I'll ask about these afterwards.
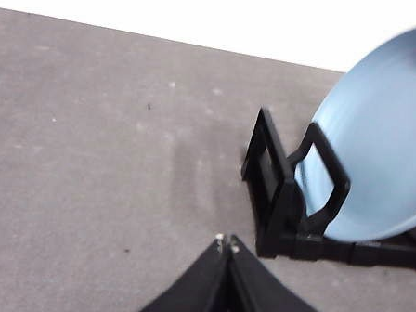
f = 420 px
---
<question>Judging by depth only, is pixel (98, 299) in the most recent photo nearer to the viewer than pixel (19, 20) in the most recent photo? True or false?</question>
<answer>True</answer>
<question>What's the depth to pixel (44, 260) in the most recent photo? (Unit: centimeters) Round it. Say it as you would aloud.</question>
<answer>Twenty-nine centimetres</answer>
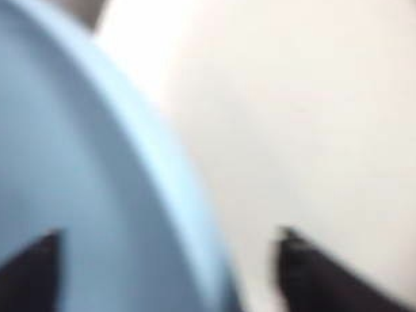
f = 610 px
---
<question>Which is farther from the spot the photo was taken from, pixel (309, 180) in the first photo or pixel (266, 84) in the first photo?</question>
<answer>Pixel (266, 84) in the first photo</answer>
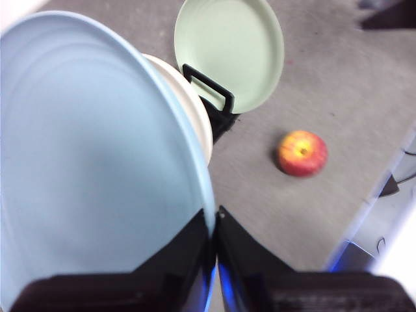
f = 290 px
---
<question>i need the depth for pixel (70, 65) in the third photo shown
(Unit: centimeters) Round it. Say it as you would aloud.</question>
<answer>Sixteen centimetres</answer>
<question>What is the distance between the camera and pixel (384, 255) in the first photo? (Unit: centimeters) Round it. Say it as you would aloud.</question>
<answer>Thirty-five centimetres</answer>
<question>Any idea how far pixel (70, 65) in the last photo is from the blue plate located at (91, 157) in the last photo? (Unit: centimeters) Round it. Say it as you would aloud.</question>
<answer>Five centimetres</answer>
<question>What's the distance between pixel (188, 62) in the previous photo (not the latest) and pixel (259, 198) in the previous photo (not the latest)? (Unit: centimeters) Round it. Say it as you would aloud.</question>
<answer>Seven centimetres</answer>
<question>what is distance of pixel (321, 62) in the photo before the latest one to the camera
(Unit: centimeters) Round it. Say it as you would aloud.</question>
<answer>Twenty-four centimetres</answer>
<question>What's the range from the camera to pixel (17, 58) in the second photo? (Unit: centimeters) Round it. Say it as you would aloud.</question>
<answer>Sixteen centimetres</answer>
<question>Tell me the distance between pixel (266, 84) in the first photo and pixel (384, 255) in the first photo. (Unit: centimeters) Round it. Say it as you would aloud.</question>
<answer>Thirty-eight centimetres</answer>
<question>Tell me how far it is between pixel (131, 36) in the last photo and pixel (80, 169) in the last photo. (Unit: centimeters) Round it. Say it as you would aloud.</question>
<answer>Fifty-three centimetres</answer>
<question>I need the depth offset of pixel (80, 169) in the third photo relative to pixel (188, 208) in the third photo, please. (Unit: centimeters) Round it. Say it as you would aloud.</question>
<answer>Three centimetres</answer>
